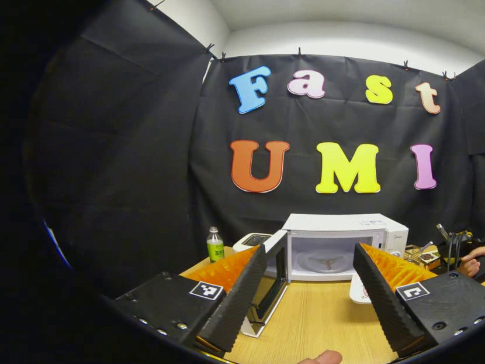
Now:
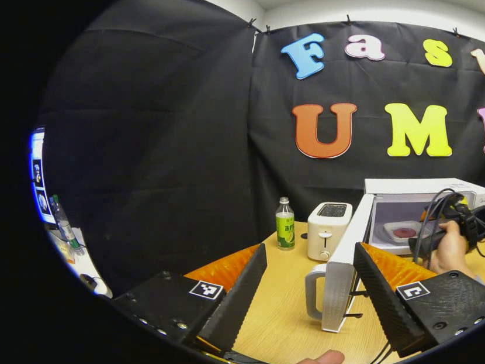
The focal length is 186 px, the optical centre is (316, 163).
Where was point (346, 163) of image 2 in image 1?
[276, 197]
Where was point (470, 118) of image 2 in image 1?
[403, 155]
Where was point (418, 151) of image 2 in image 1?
[346, 188]
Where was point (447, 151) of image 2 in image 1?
[376, 188]
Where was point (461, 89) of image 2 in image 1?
[397, 126]
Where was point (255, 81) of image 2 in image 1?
[201, 111]
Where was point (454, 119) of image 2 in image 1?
[386, 156]
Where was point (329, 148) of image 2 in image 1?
[261, 184]
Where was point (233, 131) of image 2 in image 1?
[175, 160]
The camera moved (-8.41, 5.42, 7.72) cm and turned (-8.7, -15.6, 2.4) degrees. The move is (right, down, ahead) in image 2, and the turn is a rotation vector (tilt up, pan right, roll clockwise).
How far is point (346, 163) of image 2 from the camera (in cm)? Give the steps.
Match in image 1: (276, 197)
Lens distortion: too large to triangulate
Depth: about 84.2 cm
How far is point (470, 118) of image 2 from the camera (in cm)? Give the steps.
Match in image 1: (403, 155)
Lens distortion: too large to triangulate
Depth: about 71.6 cm
